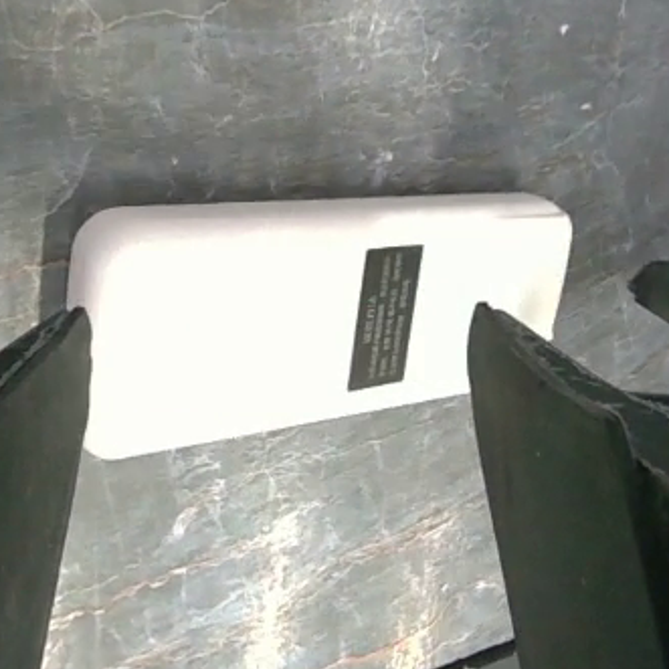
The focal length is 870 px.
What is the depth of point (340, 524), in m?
0.252
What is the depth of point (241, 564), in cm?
23.6
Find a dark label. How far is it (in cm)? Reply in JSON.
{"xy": [395, 263], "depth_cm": 20.7}
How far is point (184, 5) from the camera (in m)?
0.179
